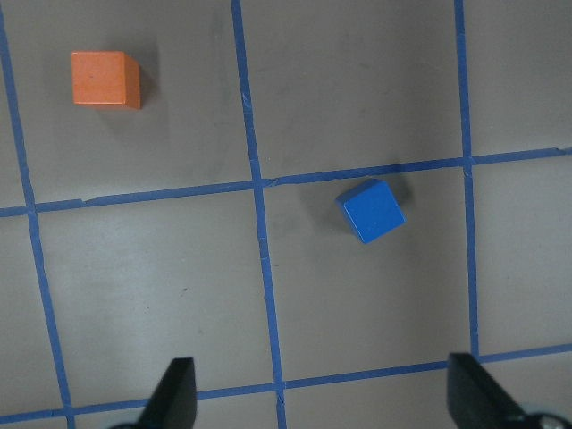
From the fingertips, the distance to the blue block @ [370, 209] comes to 27.4 centimetres.
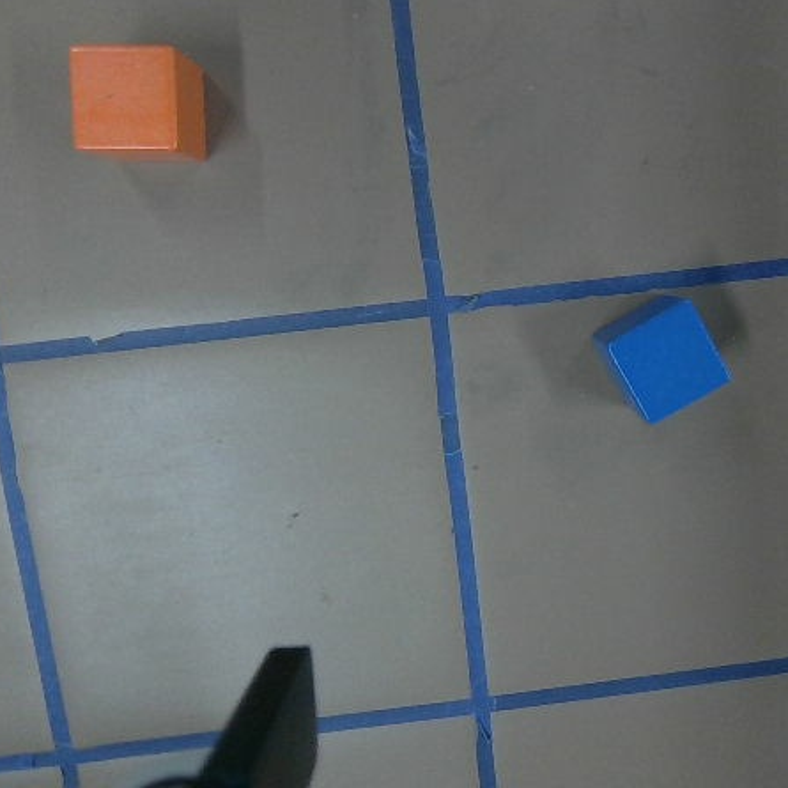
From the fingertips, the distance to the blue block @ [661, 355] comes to 27.5 centimetres.
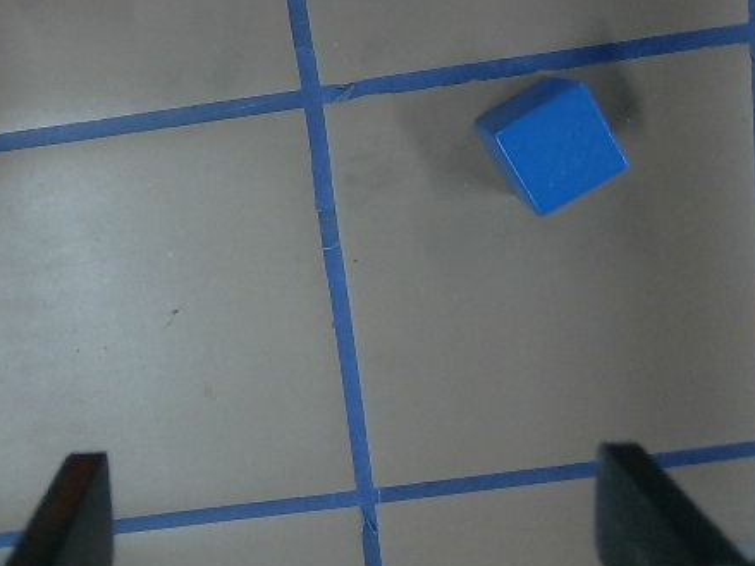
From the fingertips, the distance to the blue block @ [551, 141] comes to 26.0 centimetres.
